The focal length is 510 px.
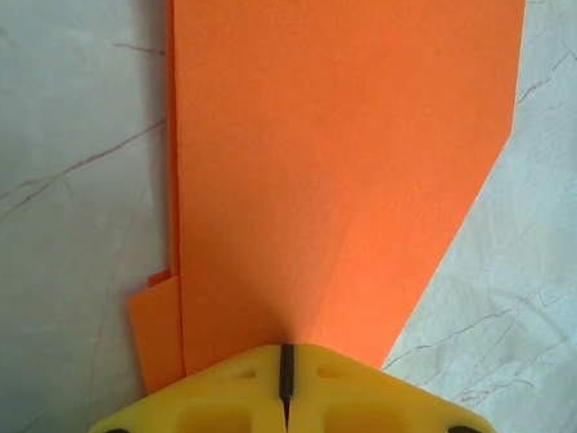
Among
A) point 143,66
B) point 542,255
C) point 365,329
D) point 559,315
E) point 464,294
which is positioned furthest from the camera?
point 559,315

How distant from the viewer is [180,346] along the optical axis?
7.7cm

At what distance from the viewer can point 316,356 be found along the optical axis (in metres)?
0.085

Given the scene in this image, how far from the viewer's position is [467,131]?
112mm

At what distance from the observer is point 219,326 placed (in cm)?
8.0

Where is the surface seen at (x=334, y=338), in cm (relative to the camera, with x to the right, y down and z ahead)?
(0.9, 2.4, 10.3)

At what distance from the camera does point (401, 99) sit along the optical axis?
0.092 m

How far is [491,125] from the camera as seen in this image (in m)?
0.119

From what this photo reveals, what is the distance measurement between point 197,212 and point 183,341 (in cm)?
2.0

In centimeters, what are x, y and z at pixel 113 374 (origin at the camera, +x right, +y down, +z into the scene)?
(-2.5, 2.2, 7.2)

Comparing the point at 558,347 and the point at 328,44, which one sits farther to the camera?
the point at 558,347

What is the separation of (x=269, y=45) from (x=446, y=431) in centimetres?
5.5

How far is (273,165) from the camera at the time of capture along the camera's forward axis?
7.7cm

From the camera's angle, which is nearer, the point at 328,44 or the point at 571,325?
the point at 328,44

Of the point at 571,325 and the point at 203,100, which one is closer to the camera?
the point at 203,100

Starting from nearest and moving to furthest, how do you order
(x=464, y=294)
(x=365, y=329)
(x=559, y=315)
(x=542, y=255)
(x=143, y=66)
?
1. (x=143, y=66)
2. (x=365, y=329)
3. (x=464, y=294)
4. (x=542, y=255)
5. (x=559, y=315)

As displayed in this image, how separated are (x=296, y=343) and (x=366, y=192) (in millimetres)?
31

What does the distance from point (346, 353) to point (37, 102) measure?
0.256ft

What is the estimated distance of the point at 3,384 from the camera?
62 millimetres

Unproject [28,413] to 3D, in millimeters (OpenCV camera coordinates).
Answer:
(-33, 25, 65)

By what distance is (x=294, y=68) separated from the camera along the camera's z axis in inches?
2.89

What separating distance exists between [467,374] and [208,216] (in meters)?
0.124

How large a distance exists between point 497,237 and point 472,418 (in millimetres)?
90
